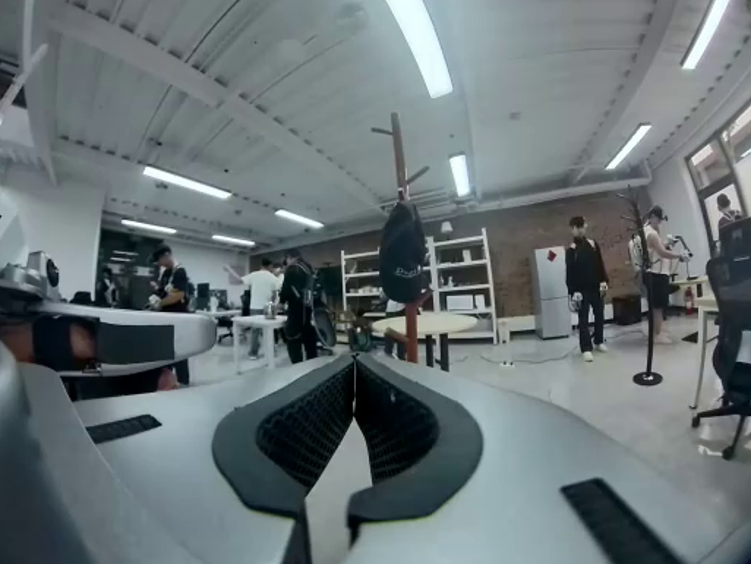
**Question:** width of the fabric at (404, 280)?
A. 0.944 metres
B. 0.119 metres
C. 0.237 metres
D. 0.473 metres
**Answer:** B

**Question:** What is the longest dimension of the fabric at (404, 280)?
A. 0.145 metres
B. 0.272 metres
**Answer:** B

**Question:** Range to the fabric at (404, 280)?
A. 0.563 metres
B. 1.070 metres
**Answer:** A

